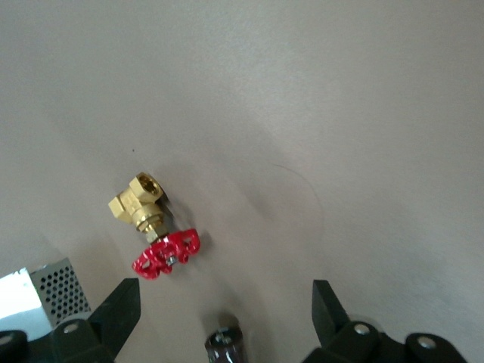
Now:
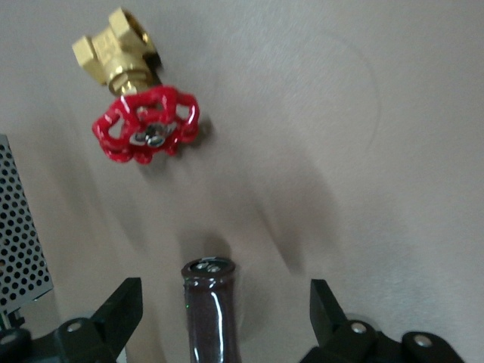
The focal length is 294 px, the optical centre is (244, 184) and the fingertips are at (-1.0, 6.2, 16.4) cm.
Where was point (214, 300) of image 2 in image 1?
[230, 362]
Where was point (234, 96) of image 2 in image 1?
[221, 215]
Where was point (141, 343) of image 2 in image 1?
out of view
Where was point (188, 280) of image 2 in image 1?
[210, 353]
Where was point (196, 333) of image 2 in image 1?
out of view
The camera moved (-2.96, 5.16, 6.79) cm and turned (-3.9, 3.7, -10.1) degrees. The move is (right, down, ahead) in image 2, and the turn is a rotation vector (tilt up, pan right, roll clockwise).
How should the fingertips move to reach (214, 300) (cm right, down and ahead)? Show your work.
Match in image 1: (230, 362)
Lens distortion: small
Corrected for the turn = (230, 362) rotated by (3.9, -3.7, 10.1) degrees = (183, 331)
Parallax in x = 183 − 214 = -31 px
Pixels from centre = 183 − 244 = -61 px
Depth = (focal length × move right − pixels from centre × move ahead) / parallax = (294 × (-2.96) − (-61) × 6.79) / (-31) = (-870.24 − (-414.19)) / (-31) = -456.05 / (-31) = 14.7 cm
Right of the camera = (x − centre x) × depth / focal length = (214 − 244) × 14.7 / 294 = -1.5 cm
Down from the camera = (y − centre y) × depth / focal length = (300 − 184) × 14.7 / 294 = 5.8 cm
Offset = (right, down, depth) − fingertips = (-1.5, 5.8, 14.7) − (-1.0, 6.2, 16.4) = (-0.5, -0.4, -1.7) cm
Between the fingers? yes
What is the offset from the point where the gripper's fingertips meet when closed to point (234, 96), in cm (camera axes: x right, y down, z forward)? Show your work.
Match in image 1: (221, 215)
Lens distortion: small
Corrected for the turn = (221, 215) rotated by (3.9, -3.7, 10.1) degrees = (199, 189)
Parallax in y = 189 − 96 = 93 px
Pixels from centre = 189 − 184 = 5 px
Depth = (focal length × move down − pixels from centre × move ahead) / parallax = (294 × 5.16 − 5 × 6.79) / 93 = (1517.04 − 33.95) / 93 = 1483.09 / 93 = 15.9 cm
Right of the camera = (x − centre x) × depth / focal length = (234 − 244) × 15.9 / 294 = -0.5 cm
Down from the camera = (y − centre y) × depth / focal length = (96 − 184) × 15.9 / 294 = -4.8 cm
Offset = (right, down, depth) − fingertips = (-0.5, -4.8, 15.9) − (-1.0, 6.2, 16.4) = (0.5, -11.0, -0.5) cm
Between the fingers? no
